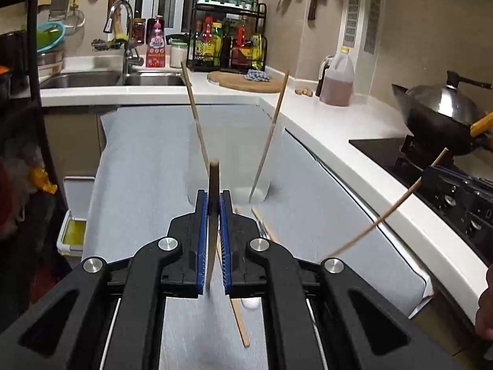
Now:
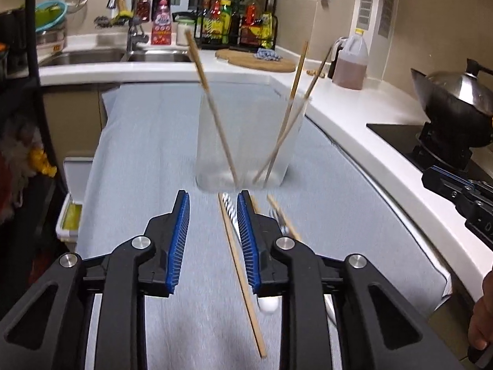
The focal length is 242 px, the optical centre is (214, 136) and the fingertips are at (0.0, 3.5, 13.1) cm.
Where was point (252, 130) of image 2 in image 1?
[236, 151]
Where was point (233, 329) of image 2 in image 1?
[219, 328]
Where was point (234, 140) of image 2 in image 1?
[222, 159]
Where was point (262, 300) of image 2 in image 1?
[245, 300]
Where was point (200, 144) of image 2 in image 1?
[192, 163]
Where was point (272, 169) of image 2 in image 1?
[256, 186]
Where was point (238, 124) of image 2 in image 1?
[227, 144]
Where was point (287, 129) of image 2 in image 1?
[268, 149]
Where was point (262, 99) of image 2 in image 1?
[250, 119]
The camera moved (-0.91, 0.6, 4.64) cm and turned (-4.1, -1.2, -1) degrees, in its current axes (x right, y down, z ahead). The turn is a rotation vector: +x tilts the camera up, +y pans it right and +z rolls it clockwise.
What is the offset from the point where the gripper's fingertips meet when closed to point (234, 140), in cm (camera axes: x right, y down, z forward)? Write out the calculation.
In image 1: (222, 159)
Lens distortion: small
Without the rotation = (222, 159) rotated by (4.1, 1.2, 1) degrees = (227, 142)
Disparity in x = 227 − 234 = -7 px, too small to triangulate
Depth by eye ≈ 32.8 cm
Right of the camera = (x − centre x) × depth ÷ focal length = (234 − 214) × 32.8 ÷ 242 = 2.7 cm
Down from the camera = (y − centre y) × depth ÷ focal length = (140 − 136) × 32.8 ÷ 242 = 0.5 cm
From the fingertips = (right, down, depth) − fingertips = (2.7, 0.5, 32.8) − (0.0, 3.5, 13.1) = (2.7, -3.0, 19.7) cm
Between the fingers? no
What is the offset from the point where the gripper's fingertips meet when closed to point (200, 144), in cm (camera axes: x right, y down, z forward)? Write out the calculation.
In image 1: (192, 163)
Lens distortion: small
Without the rotation = (192, 163) rotated by (4.1, 1.2, 1) degrees = (197, 145)
Disparity in x = 197 − 200 = -3 px, too small to triangulate
Depth by eye ≈ 32.9 cm
Right of the camera = (x − centre x) × depth ÷ focal length = (200 − 214) × 32.9 ÷ 242 = -1.9 cm
Down from the camera = (y − centre y) × depth ÷ focal length = (144 − 136) × 32.9 ÷ 242 = 1.1 cm
From the fingertips = (right, down, depth) − fingertips = (-1.9, 1.1, 32.9) − (0.0, 3.5, 13.1) = (-1.9, -2.4, 19.8) cm
Between the fingers? no
